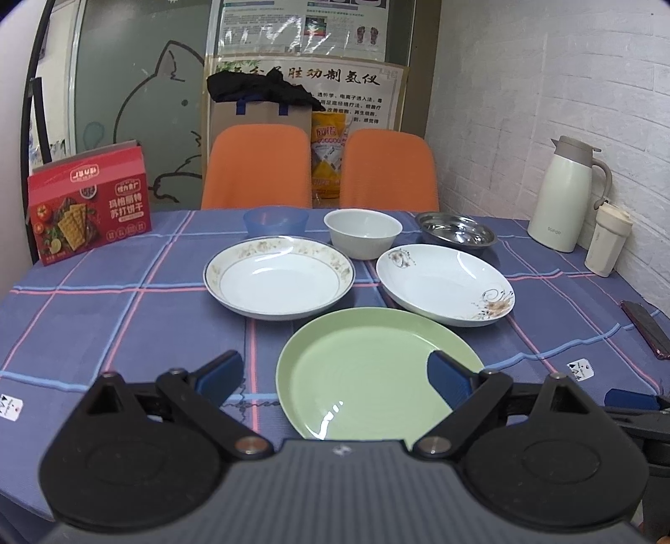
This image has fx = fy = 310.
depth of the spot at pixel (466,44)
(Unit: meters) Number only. 0.952
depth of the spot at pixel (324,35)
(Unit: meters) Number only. 1.104
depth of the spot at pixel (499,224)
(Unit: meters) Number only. 0.681
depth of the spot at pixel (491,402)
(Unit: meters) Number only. 0.076
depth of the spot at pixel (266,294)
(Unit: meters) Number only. 0.352
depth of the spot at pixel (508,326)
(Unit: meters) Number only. 0.340
